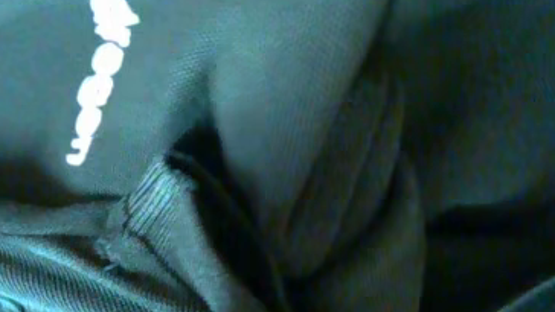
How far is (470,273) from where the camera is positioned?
0.11 metres

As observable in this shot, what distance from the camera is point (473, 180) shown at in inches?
4.45

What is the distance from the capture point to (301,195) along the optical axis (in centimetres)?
10.3

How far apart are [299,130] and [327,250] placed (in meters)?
0.03

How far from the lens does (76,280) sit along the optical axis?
0.422 feet

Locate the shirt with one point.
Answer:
(281, 286)

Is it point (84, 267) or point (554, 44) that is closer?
point (554, 44)

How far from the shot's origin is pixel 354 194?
10.5cm

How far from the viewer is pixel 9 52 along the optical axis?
0.14 meters

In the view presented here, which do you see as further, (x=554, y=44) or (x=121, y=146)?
(x=121, y=146)

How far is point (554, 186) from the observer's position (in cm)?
11.1

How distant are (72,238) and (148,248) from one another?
29 mm

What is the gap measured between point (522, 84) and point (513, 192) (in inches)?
0.94

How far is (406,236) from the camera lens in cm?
10.6

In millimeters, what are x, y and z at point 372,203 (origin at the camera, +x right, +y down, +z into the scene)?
(20, 10, 106)

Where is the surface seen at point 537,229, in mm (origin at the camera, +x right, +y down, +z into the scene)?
(59, 17, 113)

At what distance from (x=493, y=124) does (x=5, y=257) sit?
13.3 centimetres
